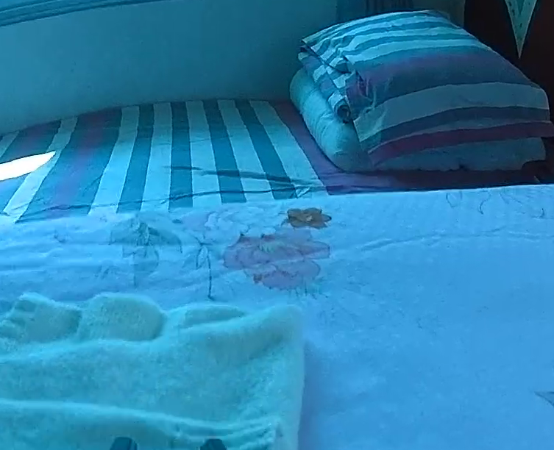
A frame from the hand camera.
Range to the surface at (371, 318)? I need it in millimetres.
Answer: It's about 262 mm away.
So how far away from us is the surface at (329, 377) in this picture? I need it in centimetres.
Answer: Looks like 22.6 cm.
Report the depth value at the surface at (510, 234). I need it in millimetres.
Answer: 336 mm.
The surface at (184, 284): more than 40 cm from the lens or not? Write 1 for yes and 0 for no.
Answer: 0
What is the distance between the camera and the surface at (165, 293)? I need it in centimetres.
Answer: 28.2 cm, roughly.
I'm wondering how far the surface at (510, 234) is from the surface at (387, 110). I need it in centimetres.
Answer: 86.8 cm
